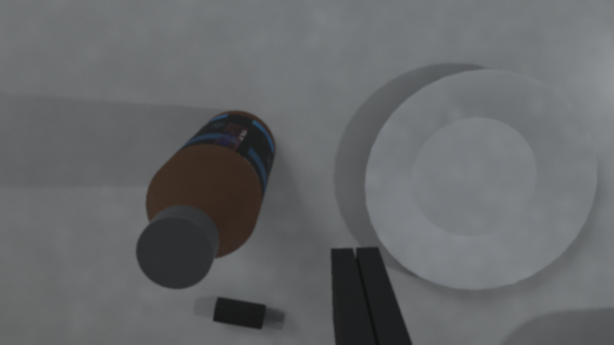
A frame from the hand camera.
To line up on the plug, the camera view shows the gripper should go down.
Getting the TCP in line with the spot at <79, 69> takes 16.6 cm to the left and 3.2 cm up.
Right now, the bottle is 11.0 cm from the gripper tips.
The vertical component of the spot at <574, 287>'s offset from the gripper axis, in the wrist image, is 12.9 cm down.
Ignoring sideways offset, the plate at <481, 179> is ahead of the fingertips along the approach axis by 22.8 cm.
